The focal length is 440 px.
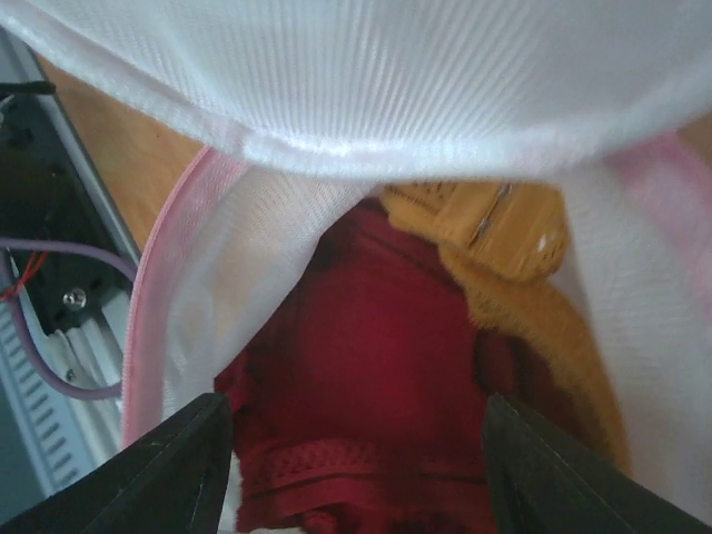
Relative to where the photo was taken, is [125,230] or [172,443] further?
[125,230]

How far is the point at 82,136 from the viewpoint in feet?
1.119

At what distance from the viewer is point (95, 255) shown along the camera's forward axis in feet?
0.972

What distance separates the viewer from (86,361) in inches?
11.54

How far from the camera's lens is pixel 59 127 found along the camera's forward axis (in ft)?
1.130

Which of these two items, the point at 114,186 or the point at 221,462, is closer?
the point at 221,462

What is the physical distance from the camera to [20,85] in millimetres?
341

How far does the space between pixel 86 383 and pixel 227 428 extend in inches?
9.79

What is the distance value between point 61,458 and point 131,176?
0.649 feet

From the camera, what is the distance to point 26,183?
29.6 centimetres

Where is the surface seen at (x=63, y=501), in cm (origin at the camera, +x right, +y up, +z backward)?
(-3.6, -3.0, -5.5)

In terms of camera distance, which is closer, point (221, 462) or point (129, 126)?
point (221, 462)

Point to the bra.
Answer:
[378,367]

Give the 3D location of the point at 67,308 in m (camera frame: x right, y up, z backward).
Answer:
(-0.195, -0.031, -0.296)

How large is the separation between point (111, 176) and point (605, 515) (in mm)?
357

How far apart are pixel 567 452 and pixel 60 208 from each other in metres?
0.356

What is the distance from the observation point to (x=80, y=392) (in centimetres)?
28.2

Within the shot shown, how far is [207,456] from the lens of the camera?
0.089m
